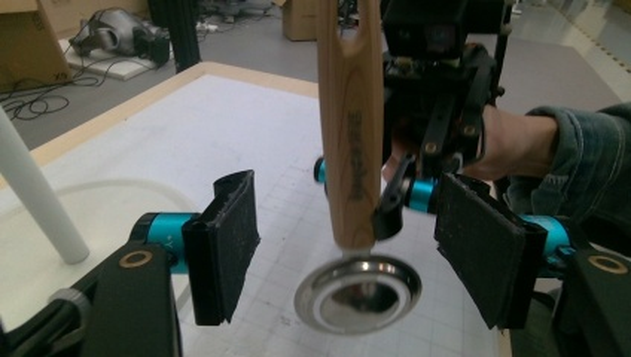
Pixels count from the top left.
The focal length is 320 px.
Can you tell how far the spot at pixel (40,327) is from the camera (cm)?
~5.7cm.
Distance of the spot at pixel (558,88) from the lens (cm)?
~232.2cm.
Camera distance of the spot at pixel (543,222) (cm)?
~7.6cm.
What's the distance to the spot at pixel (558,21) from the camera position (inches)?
~142.4in.
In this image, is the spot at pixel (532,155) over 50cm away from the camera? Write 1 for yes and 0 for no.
0
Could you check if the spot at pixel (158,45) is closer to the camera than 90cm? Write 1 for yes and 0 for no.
0
